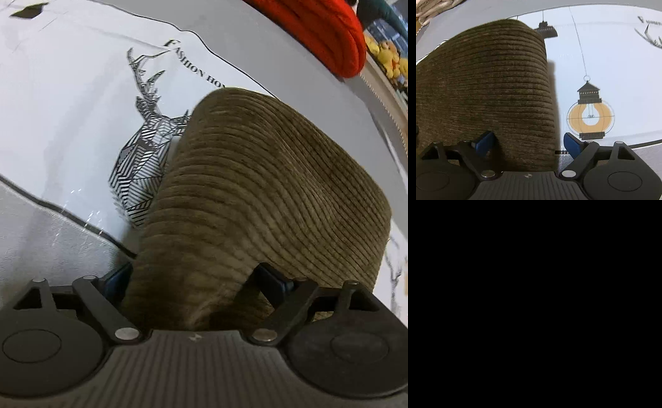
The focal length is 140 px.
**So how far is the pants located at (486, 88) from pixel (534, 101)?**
5.2 cm

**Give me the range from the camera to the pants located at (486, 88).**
13.6 cm

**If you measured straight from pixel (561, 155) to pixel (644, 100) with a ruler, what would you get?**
13.7 cm

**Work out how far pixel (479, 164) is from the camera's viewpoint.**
6.1 cm

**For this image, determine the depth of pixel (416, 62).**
42.1 cm

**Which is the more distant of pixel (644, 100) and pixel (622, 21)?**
pixel (622, 21)

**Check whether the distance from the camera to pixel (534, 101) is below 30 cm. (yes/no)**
yes

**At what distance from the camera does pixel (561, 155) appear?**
15.1 cm

